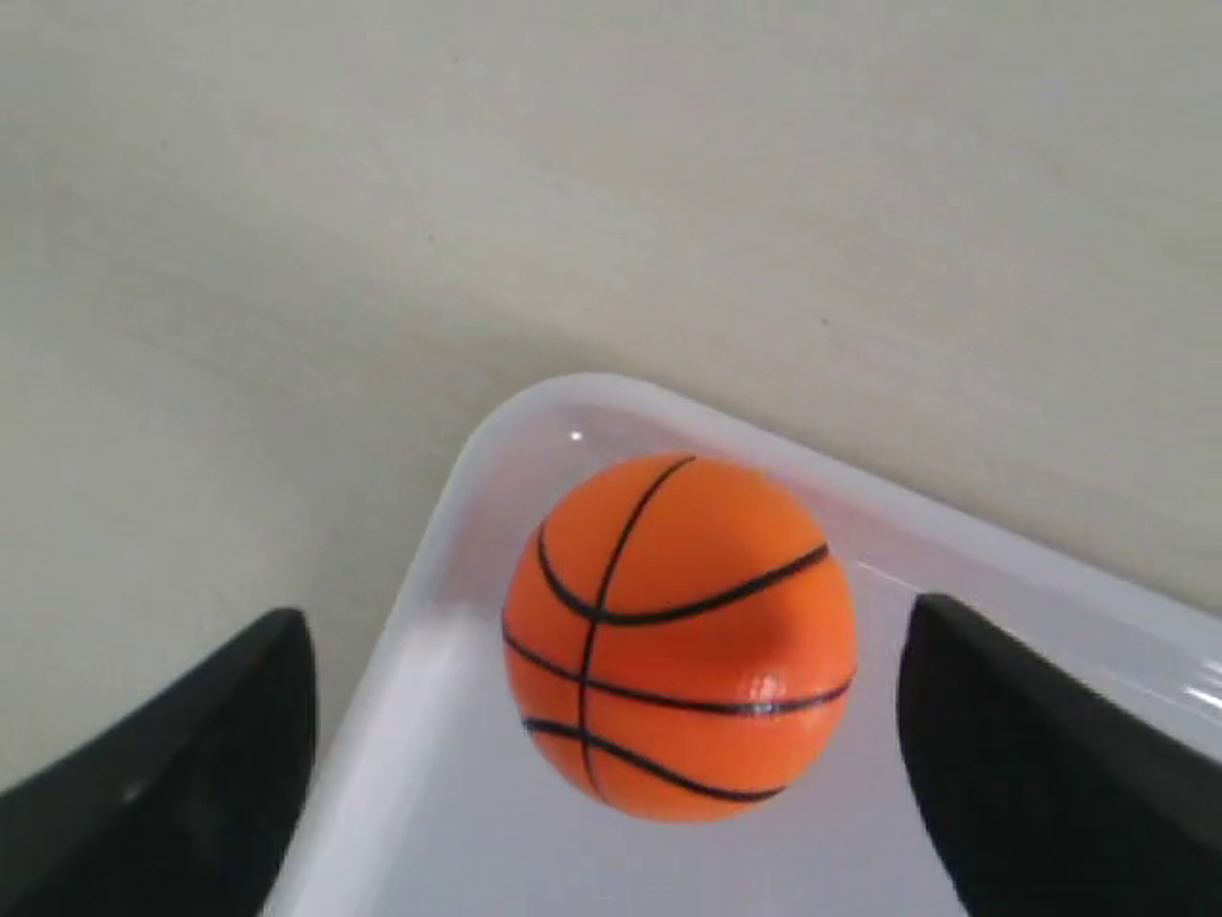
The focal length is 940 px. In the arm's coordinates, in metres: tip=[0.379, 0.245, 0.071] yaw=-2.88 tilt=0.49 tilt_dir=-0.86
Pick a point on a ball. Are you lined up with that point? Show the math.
Ball: pixel (676, 621)
Where the gripper would land: (624, 652)
Error right in the image: about 0.007 m
Error up in the image: about 0.004 m
Image right, in the arm's axes = (cos(yaw), sin(yaw)) = (cos(-2.88), sin(-2.88)) = (-0.966, -0.259)
Image up, in the arm's axes = (-sin(yaw), cos(yaw)) = (0.259, -0.966)
Move = error right * image right + error up * image up = 0.007 * (-0.966, -0.259) + 0.004 * (0.259, -0.966) = (-0.006, -0.006) m
Target = tip + move = (0.379, 0.245) + (-0.006, -0.006) = (0.373, 0.239) m
Length of the move = sqrt((-0.006)^2 + (-0.006)^2) = 0.008 m
Lined up (within 0.02 m)? 0.008 < 0.02, so yes
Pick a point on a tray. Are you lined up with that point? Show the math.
Tray: pixel (440, 816)
Where the gripper would land: (624, 652)
Error right in the image: about -0.051 m
Error up in the image: about -0.046 m
Image right, in the arm's axes = (cos(yaw), sin(yaw)) = (cos(-2.88), sin(-2.88)) = (-0.966, -0.259)
Image up, in the arm's axes = (-sin(yaw), cos(yaw)) = (0.259, -0.966)
Move = error right * image right + error up * image up = -0.051 * (-0.966, -0.259) + (-0.046) * (0.259, -0.966) = (0.037, 0.058) m
Target = tip + move = (0.379, 0.245) + (0.037, 0.058) = (0.416, 0.303) m
Length of the move = sqrt(0.037^2 + 0.058^2) = 0.069 m
Lined up (within 0.02 m)? 0.069 >= 0.02, so no
